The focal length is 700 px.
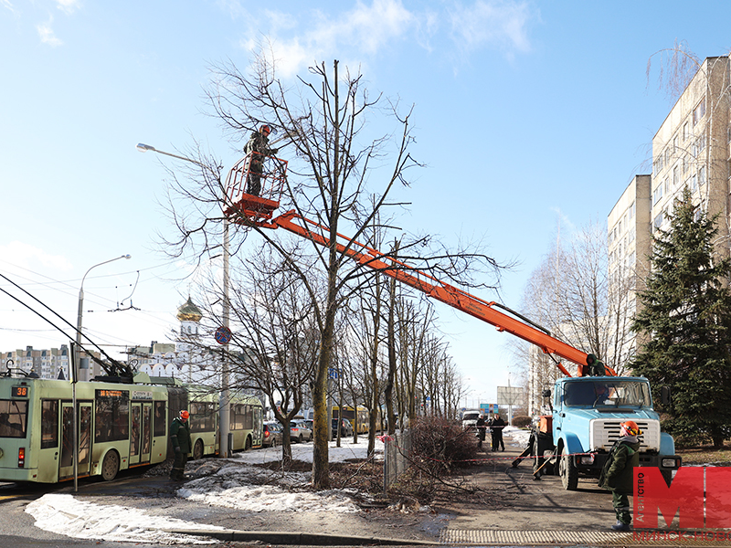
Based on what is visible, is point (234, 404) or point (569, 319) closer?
point (234, 404)

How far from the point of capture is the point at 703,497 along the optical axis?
12282mm

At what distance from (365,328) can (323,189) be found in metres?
11.8

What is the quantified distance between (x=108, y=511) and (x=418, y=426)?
11015 mm

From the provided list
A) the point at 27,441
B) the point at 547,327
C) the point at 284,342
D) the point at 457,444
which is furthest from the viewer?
the point at 547,327

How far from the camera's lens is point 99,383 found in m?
16.6

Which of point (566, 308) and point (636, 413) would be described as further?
point (566, 308)

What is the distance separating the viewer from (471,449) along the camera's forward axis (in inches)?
888

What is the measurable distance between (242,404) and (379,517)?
17795mm

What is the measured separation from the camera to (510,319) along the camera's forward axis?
18417 millimetres

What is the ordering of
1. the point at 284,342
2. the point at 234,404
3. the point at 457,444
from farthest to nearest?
1. the point at 234,404
2. the point at 457,444
3. the point at 284,342

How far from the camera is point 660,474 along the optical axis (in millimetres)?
12843

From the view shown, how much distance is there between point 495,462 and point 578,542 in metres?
13.9

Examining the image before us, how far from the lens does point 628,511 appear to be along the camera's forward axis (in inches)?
394

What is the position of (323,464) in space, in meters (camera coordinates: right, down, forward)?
(-0.79, 3.60, 13.15)

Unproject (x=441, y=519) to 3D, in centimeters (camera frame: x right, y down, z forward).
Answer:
(123, 395, 1120)

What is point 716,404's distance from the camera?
23.3 meters

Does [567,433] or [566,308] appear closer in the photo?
[567,433]

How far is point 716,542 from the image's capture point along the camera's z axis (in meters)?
9.12

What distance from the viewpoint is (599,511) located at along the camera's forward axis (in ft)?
38.8

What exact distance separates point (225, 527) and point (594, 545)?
5186mm

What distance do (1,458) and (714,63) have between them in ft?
147

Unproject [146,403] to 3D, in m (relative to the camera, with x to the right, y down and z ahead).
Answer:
(-6.02, 3.56, 19.11)
